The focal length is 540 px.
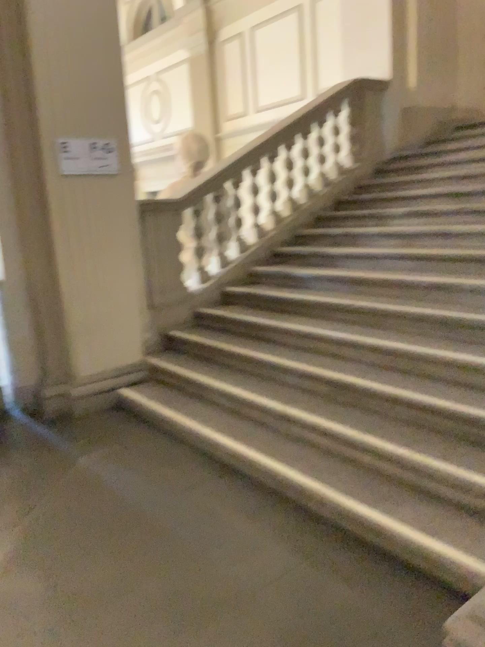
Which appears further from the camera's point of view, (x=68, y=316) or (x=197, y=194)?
(x=197, y=194)

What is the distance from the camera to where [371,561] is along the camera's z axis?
215 centimetres

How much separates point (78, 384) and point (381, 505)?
8.38 feet

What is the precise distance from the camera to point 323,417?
9.68ft

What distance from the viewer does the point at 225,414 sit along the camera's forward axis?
346 centimetres

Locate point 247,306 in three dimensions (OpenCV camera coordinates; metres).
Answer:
(0.03, -0.13, 4.59)

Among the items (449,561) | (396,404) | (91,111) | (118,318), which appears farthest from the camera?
(118,318)

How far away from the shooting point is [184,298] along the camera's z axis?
4809 millimetres

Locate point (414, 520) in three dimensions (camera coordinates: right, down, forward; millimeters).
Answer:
(686, 799, 2176)

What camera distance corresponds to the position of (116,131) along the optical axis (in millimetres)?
3947

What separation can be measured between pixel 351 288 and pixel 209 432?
159 cm

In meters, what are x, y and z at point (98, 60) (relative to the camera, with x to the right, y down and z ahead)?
(-1.02, -1.84, 3.81)

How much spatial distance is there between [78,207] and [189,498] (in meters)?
2.23

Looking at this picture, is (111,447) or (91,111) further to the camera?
(91,111)

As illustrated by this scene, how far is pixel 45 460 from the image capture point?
3268mm

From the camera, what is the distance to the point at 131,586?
210cm

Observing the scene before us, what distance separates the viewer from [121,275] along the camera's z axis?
4113 mm

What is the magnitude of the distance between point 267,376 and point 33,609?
1.95 metres

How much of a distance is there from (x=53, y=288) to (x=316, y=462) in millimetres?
2315

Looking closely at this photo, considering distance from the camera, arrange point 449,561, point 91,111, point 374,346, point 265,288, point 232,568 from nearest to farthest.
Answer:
point 449,561, point 232,568, point 374,346, point 91,111, point 265,288

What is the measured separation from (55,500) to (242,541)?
1053mm

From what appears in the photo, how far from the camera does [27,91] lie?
3.74 metres

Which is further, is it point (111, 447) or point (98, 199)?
point (98, 199)
